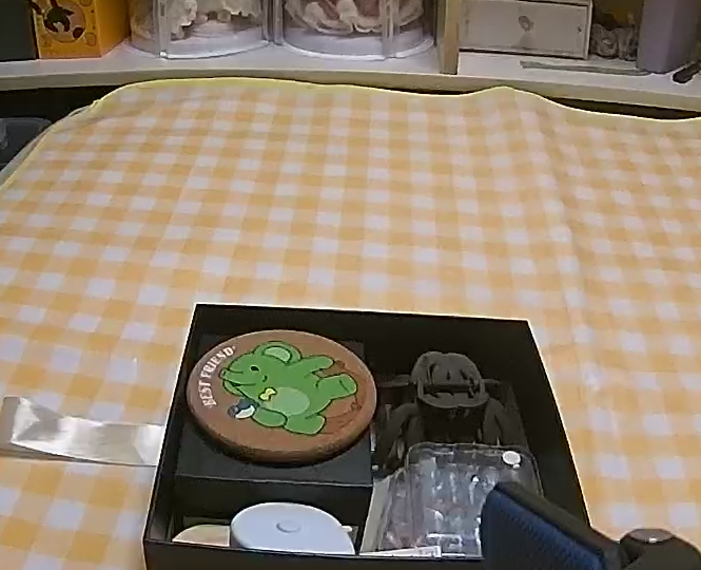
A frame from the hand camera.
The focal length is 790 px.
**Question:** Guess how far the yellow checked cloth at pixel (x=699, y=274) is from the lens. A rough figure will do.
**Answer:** I'd estimate 62 cm.

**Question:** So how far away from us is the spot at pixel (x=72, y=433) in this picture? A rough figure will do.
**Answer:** Around 43 cm.

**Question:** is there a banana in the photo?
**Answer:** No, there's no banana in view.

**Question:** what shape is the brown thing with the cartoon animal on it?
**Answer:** It's round, like a flat disc.

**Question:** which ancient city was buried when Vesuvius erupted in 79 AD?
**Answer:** Pompeii

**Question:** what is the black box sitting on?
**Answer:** The black box is on a checked cloth.

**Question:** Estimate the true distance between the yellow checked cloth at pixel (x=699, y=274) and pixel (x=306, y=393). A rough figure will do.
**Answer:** Looks like 39 cm.

